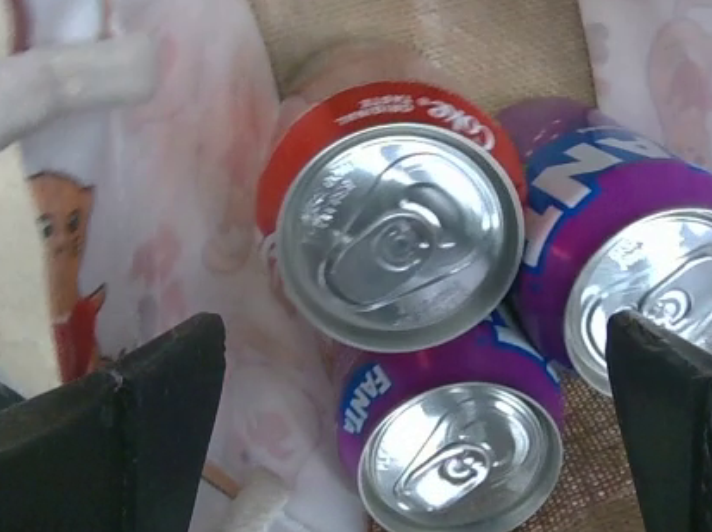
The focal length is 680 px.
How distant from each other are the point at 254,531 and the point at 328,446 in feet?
0.147

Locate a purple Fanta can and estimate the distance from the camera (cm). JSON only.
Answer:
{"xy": [452, 458], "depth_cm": 17.0}

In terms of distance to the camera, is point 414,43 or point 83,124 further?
point 414,43

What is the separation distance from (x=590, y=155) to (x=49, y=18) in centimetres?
12.8

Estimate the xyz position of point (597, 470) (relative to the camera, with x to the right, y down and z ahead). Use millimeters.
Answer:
(66, 56, 181)

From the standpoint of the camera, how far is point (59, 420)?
3.60 inches

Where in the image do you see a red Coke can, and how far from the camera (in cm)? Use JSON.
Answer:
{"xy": [395, 233], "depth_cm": 14.4}

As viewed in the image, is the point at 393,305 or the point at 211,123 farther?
the point at 211,123

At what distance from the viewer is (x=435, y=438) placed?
0.548 ft

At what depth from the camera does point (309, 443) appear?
0.626 ft

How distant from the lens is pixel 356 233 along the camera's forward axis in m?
0.144

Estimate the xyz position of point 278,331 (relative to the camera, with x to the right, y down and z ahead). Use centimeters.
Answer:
(-2.3, 2.0, 21.0)

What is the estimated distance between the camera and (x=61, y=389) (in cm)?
10.4

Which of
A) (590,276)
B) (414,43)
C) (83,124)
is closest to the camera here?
(83,124)

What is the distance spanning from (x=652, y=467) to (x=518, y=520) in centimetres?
7.0

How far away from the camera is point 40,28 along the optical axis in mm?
100

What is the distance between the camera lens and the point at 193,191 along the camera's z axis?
0.544 feet

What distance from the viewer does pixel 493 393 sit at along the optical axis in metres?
0.163

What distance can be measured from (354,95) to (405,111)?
13 millimetres
